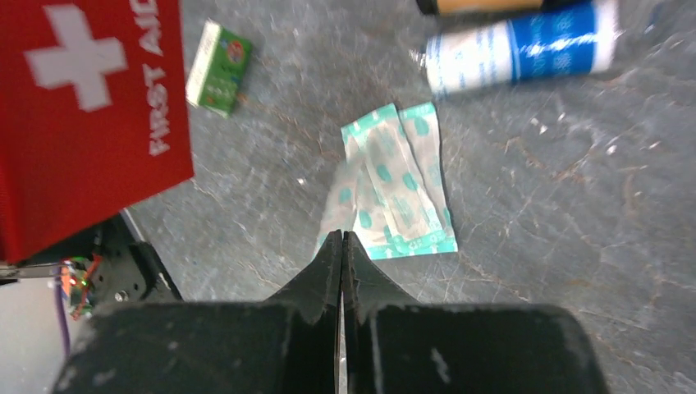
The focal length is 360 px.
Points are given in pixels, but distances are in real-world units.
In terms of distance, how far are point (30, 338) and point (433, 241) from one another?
507 mm

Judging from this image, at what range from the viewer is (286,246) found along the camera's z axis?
0.845 ft

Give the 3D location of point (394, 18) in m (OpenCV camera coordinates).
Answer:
(0.030, -0.111, 0.219)

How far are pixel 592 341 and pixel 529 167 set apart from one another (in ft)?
0.297

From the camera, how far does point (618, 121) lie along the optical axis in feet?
0.551

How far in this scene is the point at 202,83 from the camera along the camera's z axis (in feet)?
0.815

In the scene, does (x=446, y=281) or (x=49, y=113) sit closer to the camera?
(x=49, y=113)

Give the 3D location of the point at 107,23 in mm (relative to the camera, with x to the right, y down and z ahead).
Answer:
(-86, -63, 128)

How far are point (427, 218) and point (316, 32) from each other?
0.489ft

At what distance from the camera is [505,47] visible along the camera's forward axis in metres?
0.161

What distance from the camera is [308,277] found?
0.310 ft

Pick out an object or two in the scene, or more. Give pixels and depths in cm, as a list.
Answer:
- teal plaster strips (397, 181): 21.3 cm

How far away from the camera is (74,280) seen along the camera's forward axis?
0.366 m

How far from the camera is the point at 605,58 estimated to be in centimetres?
15.1

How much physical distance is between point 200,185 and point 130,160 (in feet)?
0.488

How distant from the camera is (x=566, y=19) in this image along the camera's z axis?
0.151 meters

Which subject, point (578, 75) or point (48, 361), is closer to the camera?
point (578, 75)

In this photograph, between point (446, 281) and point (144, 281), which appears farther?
point (144, 281)
